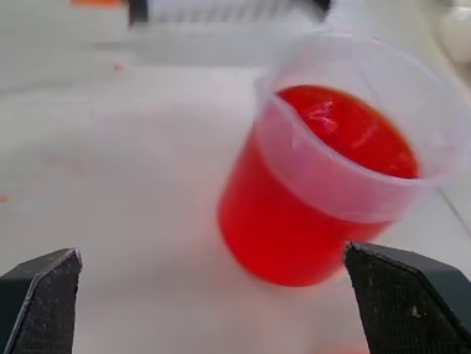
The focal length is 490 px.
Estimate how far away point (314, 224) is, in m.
0.233
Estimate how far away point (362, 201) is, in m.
0.219
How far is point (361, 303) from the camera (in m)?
0.096
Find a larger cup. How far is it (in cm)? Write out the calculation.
Position in the image: (295, 200)
Edge pixels: (223, 234), (426, 69)
Apparent size = √((426 − 223)² + (234 − 69)²) = 262 px
True size ≈ 12.9 cm
Depth = focal length × true size ÷ apparent size = 490 × 12.9 ÷ 262 = 24.1 cm
